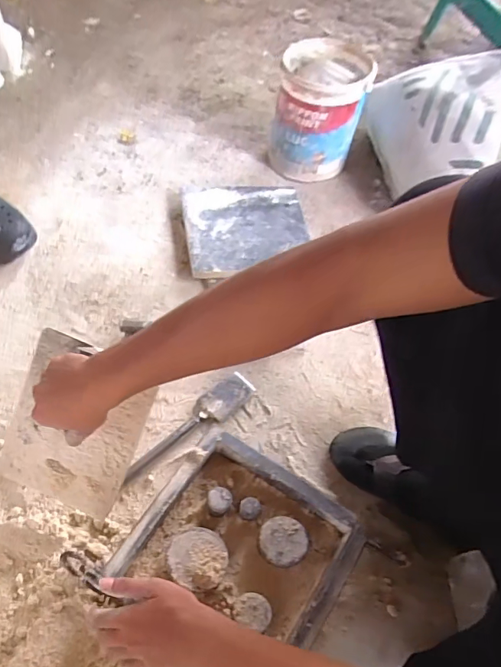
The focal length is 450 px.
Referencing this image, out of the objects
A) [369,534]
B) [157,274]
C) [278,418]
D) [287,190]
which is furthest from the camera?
[287,190]

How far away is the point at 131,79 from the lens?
1.251 meters

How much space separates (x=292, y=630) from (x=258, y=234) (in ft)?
2.378

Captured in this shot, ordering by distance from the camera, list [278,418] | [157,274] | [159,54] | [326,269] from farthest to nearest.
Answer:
[159,54], [157,274], [278,418], [326,269]

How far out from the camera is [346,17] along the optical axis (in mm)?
1702

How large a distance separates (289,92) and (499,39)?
1151 millimetres

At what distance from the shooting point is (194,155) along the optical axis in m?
1.131

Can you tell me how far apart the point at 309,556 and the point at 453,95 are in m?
0.900

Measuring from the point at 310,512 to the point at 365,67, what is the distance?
90.1 centimetres

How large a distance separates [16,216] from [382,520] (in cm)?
80.8

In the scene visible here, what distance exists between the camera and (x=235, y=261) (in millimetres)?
890

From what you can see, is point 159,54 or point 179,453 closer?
point 179,453

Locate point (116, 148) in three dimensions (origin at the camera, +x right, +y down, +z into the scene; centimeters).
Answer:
(-31.3, -39.6, 109.2)

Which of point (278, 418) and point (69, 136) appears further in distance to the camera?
point (69, 136)

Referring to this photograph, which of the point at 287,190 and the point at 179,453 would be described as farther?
the point at 287,190

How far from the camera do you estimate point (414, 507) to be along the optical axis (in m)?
0.647

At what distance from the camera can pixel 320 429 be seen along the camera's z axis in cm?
74.7

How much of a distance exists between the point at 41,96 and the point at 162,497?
105.5 cm

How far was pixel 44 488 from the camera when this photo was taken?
52.2 centimetres

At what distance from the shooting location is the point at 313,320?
14.29 inches

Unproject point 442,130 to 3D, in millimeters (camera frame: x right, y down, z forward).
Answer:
(336, -344, 989)

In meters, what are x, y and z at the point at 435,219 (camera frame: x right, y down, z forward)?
(0.108, -0.061, 0.314)

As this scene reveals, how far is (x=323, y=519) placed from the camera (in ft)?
1.803
